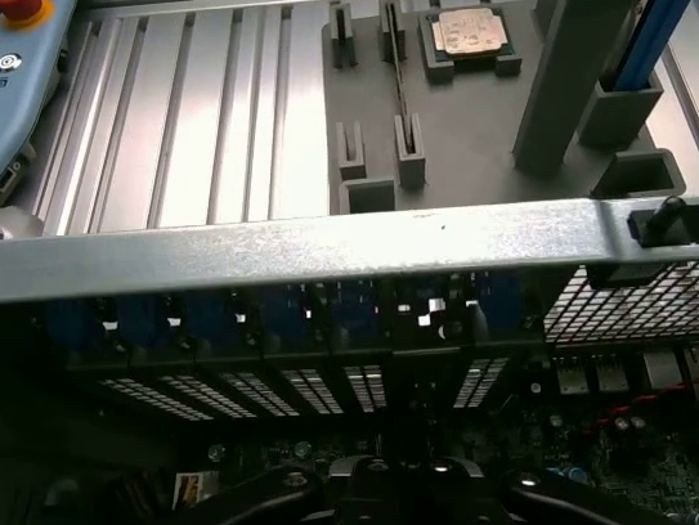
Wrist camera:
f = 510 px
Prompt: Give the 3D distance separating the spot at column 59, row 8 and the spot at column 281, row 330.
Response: 33.8 cm

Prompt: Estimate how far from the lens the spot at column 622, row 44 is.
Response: 27.2 cm

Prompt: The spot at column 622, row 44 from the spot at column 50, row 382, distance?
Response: 31.2 cm

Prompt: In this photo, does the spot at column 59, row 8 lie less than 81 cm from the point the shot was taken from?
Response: yes

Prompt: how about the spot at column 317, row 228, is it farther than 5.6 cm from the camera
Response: yes

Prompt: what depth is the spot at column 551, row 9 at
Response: 35.5 cm

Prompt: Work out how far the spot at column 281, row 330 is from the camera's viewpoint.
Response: 14.9 cm

